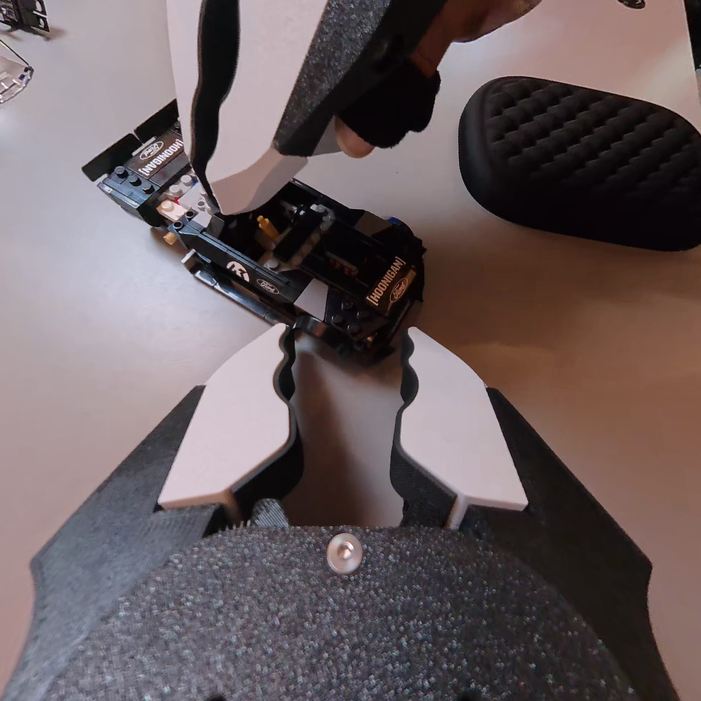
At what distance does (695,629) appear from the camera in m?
0.13

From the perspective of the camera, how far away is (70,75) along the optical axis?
0.636 feet

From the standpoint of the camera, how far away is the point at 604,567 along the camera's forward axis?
0.05 m

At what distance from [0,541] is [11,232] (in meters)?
0.15

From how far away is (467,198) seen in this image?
19.8 cm

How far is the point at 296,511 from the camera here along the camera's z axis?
12.9 cm

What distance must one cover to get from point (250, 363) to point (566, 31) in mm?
426

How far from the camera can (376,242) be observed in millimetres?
147

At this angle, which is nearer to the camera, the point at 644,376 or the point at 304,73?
the point at 304,73

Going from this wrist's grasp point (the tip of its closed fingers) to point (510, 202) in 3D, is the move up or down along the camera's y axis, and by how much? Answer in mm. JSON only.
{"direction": "up", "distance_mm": 86}

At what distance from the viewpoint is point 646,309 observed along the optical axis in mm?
184

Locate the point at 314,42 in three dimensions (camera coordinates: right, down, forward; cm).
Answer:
(-0.8, -7.0, 6.7)

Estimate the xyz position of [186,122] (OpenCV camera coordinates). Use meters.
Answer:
(-0.059, -0.082, 0.106)

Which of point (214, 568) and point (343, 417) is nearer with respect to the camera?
point (214, 568)

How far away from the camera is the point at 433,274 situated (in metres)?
0.18

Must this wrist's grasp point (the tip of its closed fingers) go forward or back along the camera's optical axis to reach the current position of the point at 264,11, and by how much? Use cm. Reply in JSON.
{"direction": "back", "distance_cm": 7.2}

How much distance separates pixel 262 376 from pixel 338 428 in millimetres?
60

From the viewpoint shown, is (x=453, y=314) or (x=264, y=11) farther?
(x=453, y=314)

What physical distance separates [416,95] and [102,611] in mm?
131

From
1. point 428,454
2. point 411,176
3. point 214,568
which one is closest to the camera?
point 214,568

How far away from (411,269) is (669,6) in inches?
18.92

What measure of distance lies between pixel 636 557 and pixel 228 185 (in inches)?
9.21

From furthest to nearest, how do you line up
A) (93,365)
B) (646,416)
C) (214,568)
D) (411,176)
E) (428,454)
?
1. (411,176)
2. (646,416)
3. (93,365)
4. (428,454)
5. (214,568)

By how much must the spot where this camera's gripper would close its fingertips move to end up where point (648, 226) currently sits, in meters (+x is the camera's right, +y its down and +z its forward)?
(0.192, -0.070, 0.044)

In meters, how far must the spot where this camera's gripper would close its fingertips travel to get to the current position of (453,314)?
0.07

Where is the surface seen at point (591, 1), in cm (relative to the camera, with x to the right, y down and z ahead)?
(24.5, -35.6, 30.0)

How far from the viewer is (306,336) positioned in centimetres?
15.5
